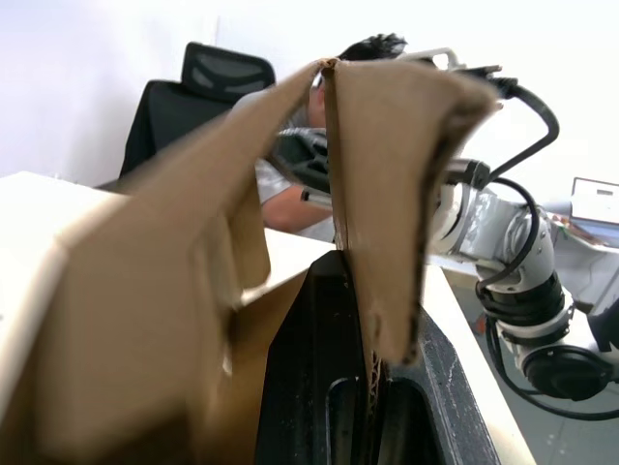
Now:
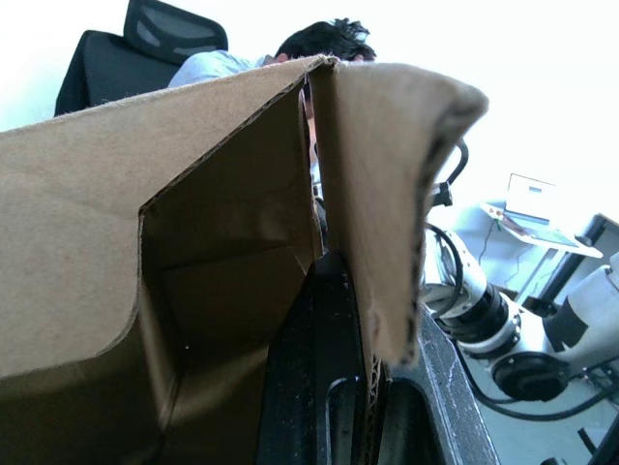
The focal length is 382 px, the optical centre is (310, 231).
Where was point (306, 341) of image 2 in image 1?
on the gripper
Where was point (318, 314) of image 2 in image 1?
on the gripper
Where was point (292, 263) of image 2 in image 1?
hidden
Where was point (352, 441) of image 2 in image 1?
on the gripper
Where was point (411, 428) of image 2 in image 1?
on the gripper
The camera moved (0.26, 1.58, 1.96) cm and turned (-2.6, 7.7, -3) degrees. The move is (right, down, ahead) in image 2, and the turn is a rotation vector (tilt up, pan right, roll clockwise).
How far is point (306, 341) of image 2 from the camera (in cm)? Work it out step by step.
In image 1: it moves with the camera, so can't triangulate
Depth by eye ≈ 6.5 cm
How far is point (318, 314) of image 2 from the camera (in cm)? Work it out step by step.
In image 1: it moves with the camera, so can't triangulate
Depth by eye ≈ 7.0 cm
